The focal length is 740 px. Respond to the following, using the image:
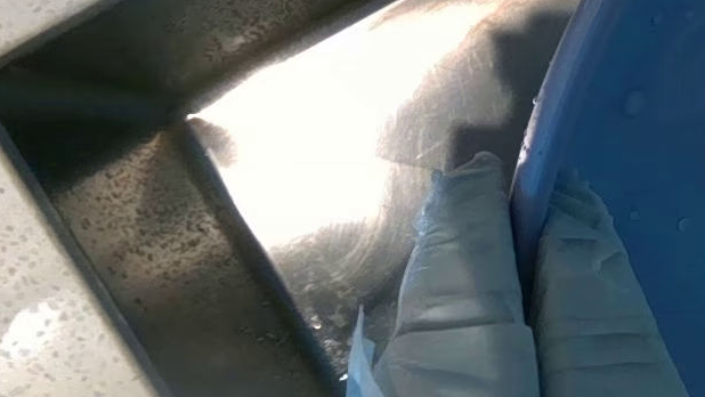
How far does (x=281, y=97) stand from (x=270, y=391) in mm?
206

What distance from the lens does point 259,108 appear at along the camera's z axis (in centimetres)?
53.3

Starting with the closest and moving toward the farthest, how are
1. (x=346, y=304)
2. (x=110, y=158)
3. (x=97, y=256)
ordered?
(x=97, y=256) < (x=110, y=158) < (x=346, y=304)

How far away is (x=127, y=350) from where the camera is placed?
1.055 feet

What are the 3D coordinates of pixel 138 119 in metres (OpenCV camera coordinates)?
(-0.134, -0.050, 0.488)

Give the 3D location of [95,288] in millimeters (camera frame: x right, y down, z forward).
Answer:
(-106, 38, 321)

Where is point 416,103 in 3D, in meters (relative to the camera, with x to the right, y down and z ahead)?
(0.047, -0.067, 0.527)

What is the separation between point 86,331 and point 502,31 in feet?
1.117

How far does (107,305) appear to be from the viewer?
1.054 ft

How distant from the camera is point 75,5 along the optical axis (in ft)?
1.033

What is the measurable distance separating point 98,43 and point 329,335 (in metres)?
0.271

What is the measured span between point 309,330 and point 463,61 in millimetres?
224

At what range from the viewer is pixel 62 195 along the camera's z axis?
340mm

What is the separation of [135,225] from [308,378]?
18.2cm

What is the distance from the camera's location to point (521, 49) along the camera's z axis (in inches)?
20.38

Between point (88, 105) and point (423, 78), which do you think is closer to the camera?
point (88, 105)

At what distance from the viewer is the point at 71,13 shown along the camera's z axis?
31.5 cm

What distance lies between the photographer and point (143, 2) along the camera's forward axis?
0.333m

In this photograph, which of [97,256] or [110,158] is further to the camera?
[110,158]

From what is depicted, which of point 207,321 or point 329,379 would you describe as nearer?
point 207,321

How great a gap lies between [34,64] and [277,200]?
223mm

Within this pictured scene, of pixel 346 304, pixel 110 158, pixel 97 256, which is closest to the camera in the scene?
pixel 97 256

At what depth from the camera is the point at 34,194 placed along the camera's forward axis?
31.9 cm
